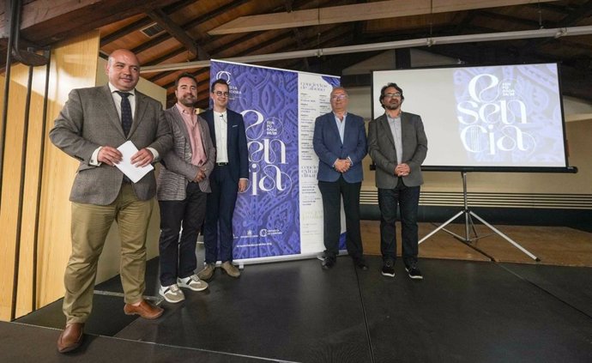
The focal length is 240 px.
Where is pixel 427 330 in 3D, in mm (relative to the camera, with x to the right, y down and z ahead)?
(804, 911, 1450)

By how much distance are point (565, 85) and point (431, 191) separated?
326cm

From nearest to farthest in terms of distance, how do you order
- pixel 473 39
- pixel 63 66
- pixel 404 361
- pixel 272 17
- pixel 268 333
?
1. pixel 404 361
2. pixel 268 333
3. pixel 63 66
4. pixel 473 39
5. pixel 272 17

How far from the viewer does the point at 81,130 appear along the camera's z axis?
1.42 metres

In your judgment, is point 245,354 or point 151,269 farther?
point 151,269

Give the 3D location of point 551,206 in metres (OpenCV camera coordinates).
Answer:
(5.23, 0.51, 4.86)

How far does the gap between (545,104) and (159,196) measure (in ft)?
13.9

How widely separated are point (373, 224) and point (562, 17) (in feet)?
15.8

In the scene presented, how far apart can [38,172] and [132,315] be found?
5.22 feet

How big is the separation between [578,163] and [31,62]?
856 cm

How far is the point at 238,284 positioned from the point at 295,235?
825 mm

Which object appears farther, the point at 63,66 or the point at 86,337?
the point at 63,66

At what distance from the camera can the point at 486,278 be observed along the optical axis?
7.22 feet

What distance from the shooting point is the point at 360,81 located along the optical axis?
5.73 meters

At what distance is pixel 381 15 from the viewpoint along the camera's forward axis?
152 inches

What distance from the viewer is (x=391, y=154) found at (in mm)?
2270

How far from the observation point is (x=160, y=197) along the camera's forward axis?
1.81 meters

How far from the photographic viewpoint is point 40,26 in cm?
187

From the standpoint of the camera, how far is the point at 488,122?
2922mm

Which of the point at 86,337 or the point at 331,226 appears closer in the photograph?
the point at 86,337

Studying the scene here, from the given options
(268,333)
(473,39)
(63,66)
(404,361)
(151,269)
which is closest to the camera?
(404,361)

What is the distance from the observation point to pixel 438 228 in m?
2.97

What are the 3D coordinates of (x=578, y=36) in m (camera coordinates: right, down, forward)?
(5.05, -2.59, 4.25)
